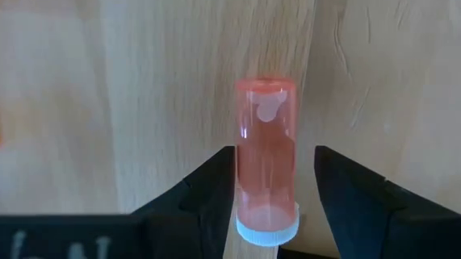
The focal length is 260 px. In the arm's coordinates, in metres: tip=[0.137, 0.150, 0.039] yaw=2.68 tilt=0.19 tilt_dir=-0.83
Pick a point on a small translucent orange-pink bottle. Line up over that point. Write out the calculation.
Small translucent orange-pink bottle: at (266, 158)
Where the gripper would land: (279, 156)
Offset right in the picture ≈ -0.004 m
Offset up in the picture ≈ 0.002 m
Picture right, in the arm's axes = (cos(yaw), sin(yaw)) = (cos(2.68), sin(2.68)) = (-0.895, 0.445)
Picture up, in the arm's axes = (-sin(yaw), cos(yaw)) = (-0.445, -0.895)
Move = offset right * picture right + offset up * picture up = -0.004 * (-0.895, 0.445) + 0.002 * (-0.445, -0.895) = (0.003, -0.004) m
Goal = tip + move = (0.137, 0.150) + (0.003, -0.004) = (0.140, 0.146) m
Distance to move = sqrt(0.003^2 + (-0.004)^2) = 0.005 m
Lined up before the move (within 0.02 m)? 0.005 < 0.02, so yes
